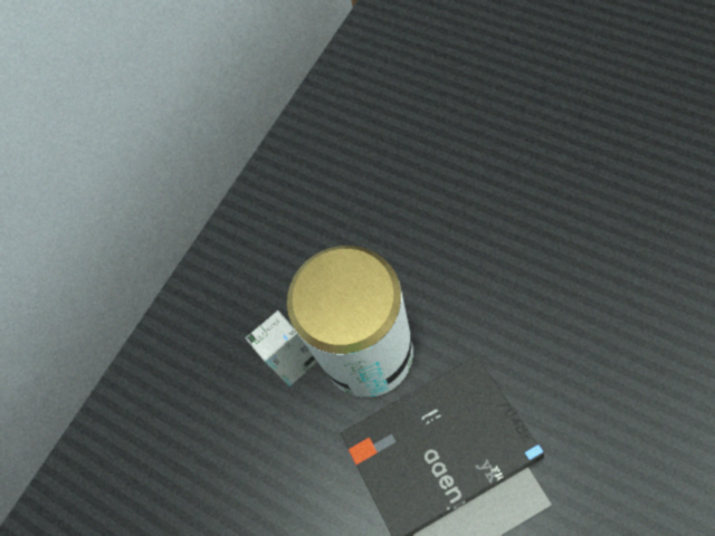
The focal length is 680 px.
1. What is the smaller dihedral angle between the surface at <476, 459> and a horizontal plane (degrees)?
Around 11°
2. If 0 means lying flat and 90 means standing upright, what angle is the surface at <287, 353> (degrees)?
Around 90°
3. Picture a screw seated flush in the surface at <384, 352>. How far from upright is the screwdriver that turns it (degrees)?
Around 90°
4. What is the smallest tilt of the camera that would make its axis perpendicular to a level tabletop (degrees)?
Around 24°
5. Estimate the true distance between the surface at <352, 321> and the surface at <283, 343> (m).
Around 0.07 m
